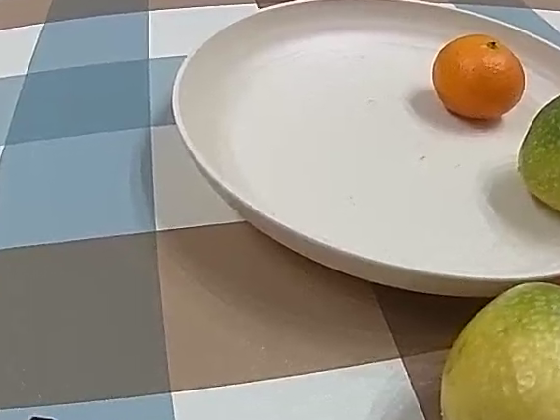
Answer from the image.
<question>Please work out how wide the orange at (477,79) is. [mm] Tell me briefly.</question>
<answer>My estimate is 39 millimetres.</answer>
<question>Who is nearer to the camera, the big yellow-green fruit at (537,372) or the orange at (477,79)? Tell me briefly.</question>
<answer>That would be the big yellow-green fruit.</answer>
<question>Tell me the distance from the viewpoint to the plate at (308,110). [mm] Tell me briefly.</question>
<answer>I'd estimate 256 millimetres.</answer>
